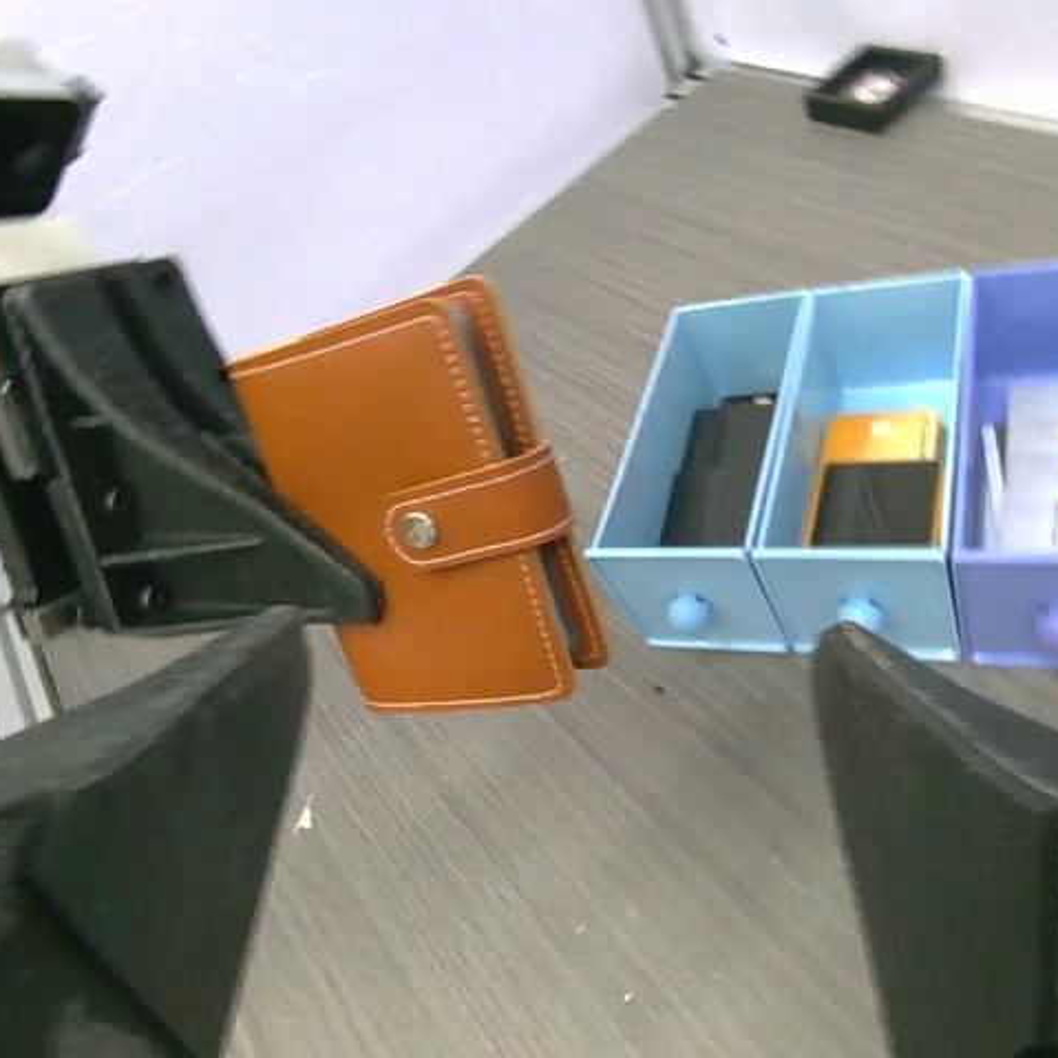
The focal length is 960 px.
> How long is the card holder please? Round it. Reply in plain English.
Approximately 10 cm.
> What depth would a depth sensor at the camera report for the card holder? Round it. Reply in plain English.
Close to 23 cm.
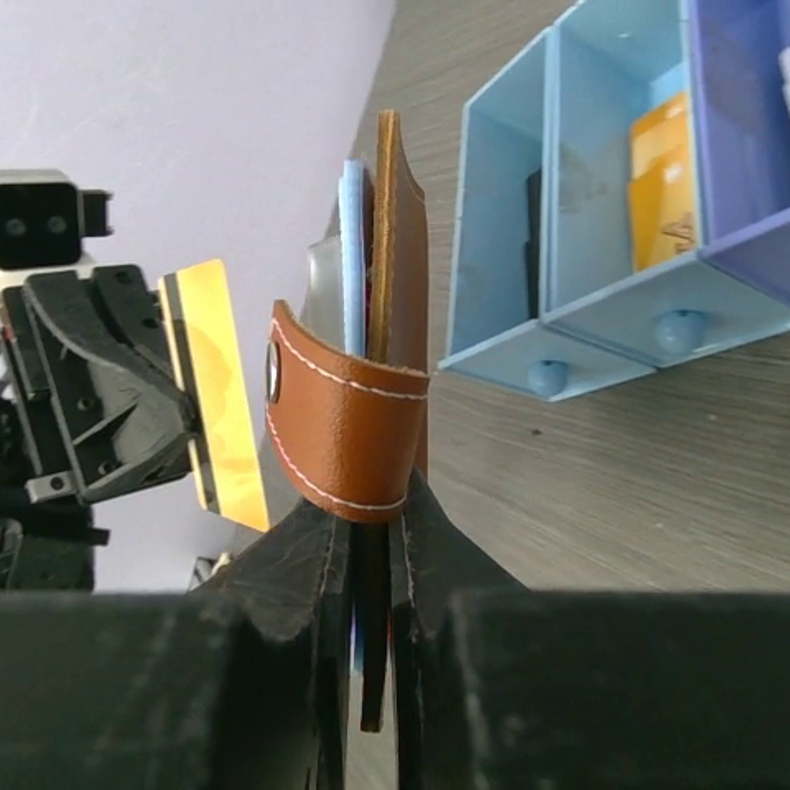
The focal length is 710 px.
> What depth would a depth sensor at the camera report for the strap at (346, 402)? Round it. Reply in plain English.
Close to 10 cm.
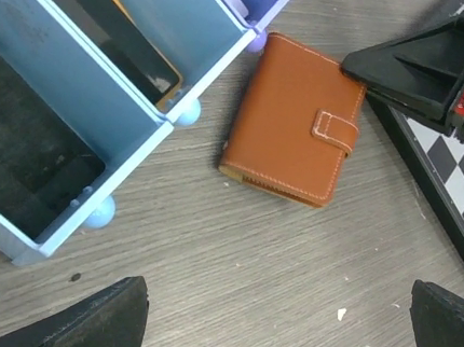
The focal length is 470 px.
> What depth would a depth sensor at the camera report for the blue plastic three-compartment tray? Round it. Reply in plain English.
Close to 25 cm.
